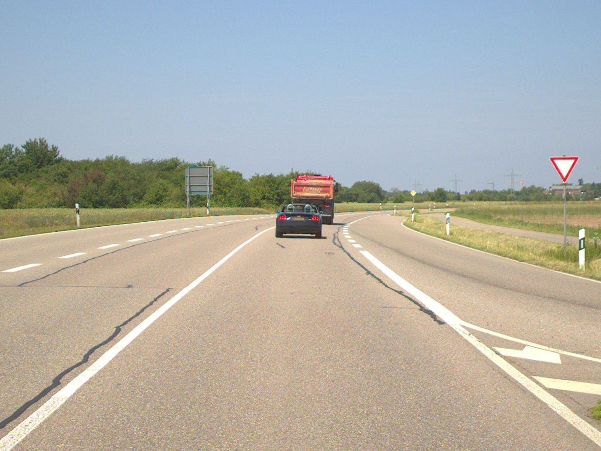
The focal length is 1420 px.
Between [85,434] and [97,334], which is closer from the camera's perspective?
[85,434]

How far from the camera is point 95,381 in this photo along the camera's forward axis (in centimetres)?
1150

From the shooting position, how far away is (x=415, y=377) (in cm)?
1195

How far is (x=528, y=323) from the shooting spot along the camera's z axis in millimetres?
17658

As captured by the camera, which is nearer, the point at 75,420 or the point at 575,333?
the point at 75,420

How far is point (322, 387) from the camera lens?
11.3 metres

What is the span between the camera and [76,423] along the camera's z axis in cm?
941

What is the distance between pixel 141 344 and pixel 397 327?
363cm

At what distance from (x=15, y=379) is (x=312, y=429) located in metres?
3.24

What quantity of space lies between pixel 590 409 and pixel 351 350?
398 centimetres

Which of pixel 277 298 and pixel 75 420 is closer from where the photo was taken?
pixel 75 420

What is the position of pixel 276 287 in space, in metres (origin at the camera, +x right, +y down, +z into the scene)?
(-0.40, 1.02, 23.74)

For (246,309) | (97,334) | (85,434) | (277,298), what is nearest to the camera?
(85,434)

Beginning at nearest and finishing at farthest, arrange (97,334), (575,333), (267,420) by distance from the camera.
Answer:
1. (267,420)
2. (97,334)
3. (575,333)

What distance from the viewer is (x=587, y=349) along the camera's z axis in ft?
48.1

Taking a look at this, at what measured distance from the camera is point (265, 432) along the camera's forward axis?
9.16 metres

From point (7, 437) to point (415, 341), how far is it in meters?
6.90

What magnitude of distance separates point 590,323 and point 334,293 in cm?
520

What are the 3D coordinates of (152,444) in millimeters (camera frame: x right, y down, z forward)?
(-905, 1332, 8705)

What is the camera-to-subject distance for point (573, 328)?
1714cm

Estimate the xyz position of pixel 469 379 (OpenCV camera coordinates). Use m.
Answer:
(1.44, 1.30, 12.09)

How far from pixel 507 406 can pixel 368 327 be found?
6.02 meters

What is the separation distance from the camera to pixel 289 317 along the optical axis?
692 inches
